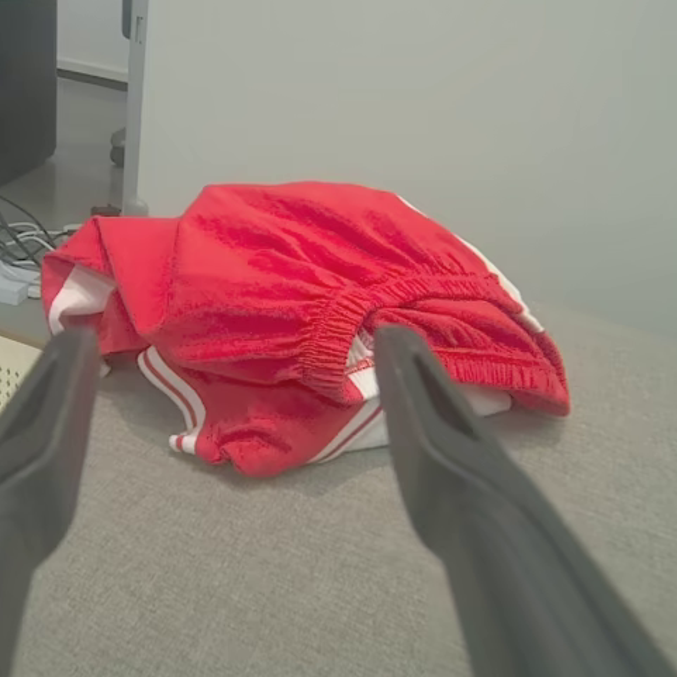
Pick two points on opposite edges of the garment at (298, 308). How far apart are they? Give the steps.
Physical size ≈ 14.6 cm
Edges: (273, 185), (329, 461)
Apparent size = √((329 − 273)² + (461 − 185)²) = 282 px
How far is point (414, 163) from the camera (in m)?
0.82
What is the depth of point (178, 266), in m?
0.33
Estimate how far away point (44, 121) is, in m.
1.87
